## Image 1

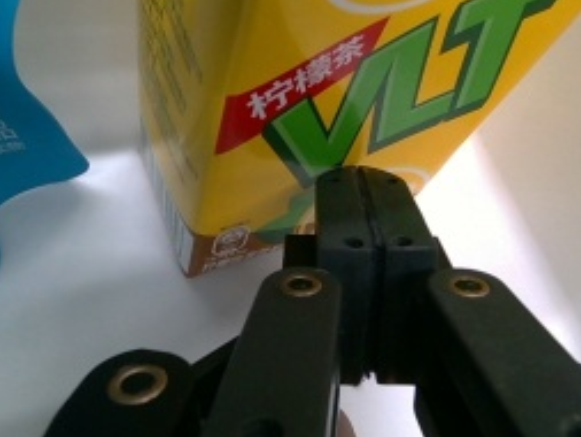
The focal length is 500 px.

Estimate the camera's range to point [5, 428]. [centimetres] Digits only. 10.2
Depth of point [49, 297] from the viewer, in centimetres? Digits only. 11.4
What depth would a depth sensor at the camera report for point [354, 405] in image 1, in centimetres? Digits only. 11.9
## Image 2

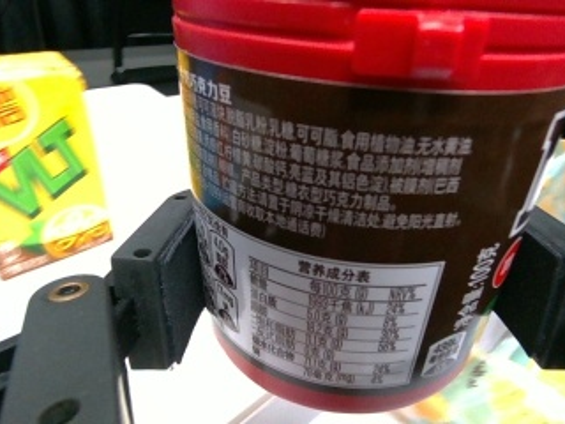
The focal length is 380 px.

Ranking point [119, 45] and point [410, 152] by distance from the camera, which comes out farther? point [119, 45]
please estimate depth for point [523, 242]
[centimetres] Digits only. 7.7
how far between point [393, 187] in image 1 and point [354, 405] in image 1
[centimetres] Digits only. 6.0
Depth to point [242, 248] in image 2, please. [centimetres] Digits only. 6.4
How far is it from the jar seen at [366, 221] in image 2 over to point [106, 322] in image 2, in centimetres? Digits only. 4.4
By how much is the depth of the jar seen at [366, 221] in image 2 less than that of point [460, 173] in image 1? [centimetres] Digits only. 10.6
